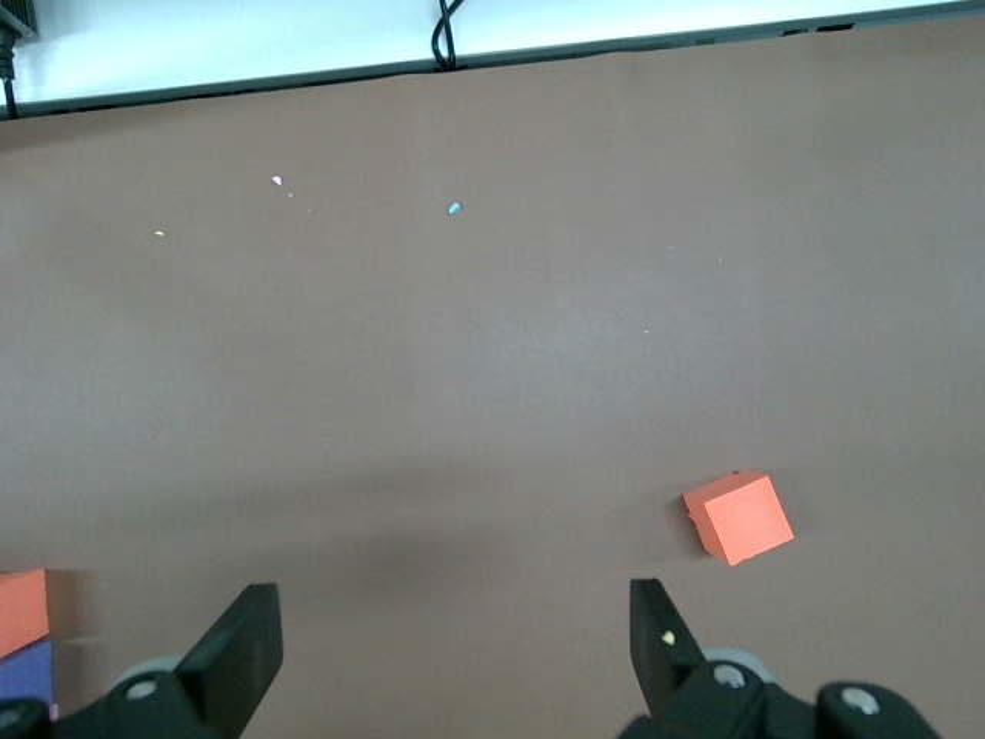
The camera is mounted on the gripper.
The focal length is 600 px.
Operator: Tell me the along-axis distance from the gripper's tips to the orange block at (736, 511). (Unit: centimeters) Roughly is fine.
Robot: 33
Operator: left or right of the gripper, the orange block at (736, 511)?
Robot: right
